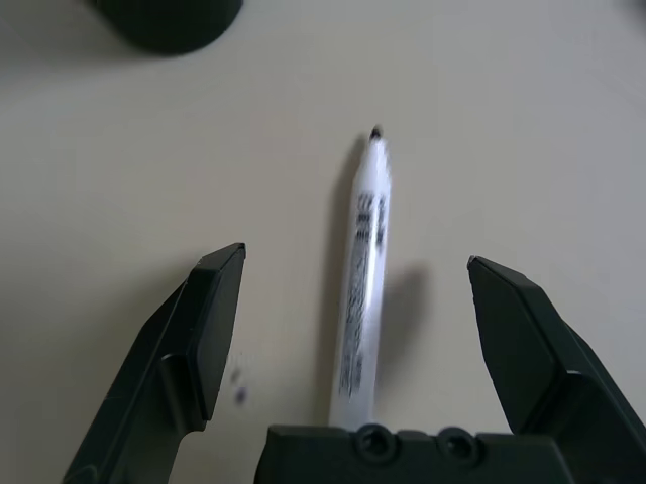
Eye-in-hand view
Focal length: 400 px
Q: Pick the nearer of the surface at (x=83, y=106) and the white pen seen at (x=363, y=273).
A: the white pen seen at (x=363, y=273)
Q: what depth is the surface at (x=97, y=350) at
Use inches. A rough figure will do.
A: 6 inches
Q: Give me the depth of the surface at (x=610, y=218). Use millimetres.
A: 138 millimetres
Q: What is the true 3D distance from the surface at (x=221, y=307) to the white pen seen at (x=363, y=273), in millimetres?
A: 54 millimetres
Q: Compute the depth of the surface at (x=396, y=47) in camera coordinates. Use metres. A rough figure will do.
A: 0.15 metres
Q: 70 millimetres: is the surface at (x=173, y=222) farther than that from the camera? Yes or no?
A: yes
